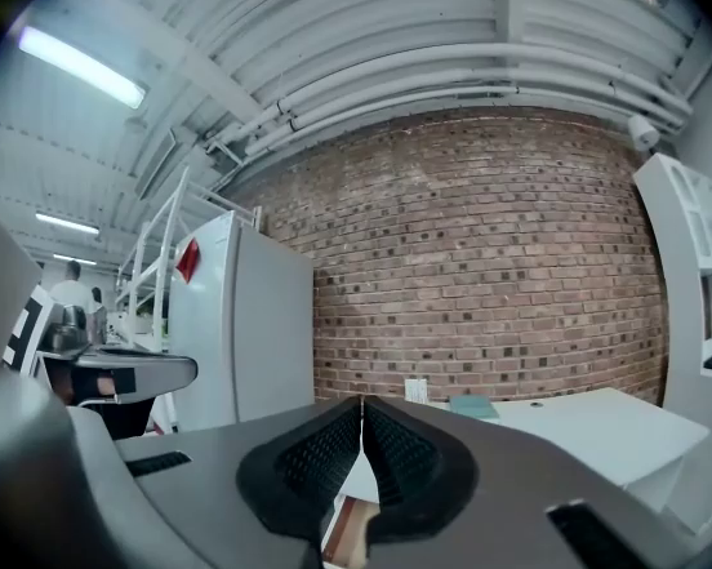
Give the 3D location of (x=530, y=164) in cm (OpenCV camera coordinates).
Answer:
(95.9, -69.5, 77.0)

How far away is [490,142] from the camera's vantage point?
875mm

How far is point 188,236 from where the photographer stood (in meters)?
0.698

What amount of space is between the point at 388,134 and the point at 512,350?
4.764 feet

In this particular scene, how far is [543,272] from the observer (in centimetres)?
69.0

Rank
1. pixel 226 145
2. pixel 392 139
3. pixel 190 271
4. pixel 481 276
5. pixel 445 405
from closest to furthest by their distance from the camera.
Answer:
pixel 190 271
pixel 445 405
pixel 481 276
pixel 392 139
pixel 226 145

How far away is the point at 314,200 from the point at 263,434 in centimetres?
135.7

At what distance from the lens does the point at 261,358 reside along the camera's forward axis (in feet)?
2.198

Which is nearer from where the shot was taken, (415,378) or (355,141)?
(415,378)

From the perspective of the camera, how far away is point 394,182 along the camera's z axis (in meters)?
1.051

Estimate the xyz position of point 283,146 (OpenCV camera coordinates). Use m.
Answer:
(-0.610, -1.147, 1.408)

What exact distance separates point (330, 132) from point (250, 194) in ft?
2.787

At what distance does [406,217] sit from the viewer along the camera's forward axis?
988 mm

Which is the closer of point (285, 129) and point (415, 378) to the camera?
point (415, 378)

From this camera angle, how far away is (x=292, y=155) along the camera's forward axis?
1.445 meters

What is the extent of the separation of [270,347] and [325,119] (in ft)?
4.657

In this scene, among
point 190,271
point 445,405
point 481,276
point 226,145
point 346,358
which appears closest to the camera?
point 190,271

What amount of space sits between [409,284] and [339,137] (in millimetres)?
1221

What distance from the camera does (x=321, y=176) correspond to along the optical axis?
126.4 cm

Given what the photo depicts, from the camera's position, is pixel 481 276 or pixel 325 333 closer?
pixel 481 276

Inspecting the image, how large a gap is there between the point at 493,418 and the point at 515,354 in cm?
34.9

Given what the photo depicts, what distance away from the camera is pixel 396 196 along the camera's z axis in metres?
1.031

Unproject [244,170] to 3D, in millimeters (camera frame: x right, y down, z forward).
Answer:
(-1061, -1085, 1604)
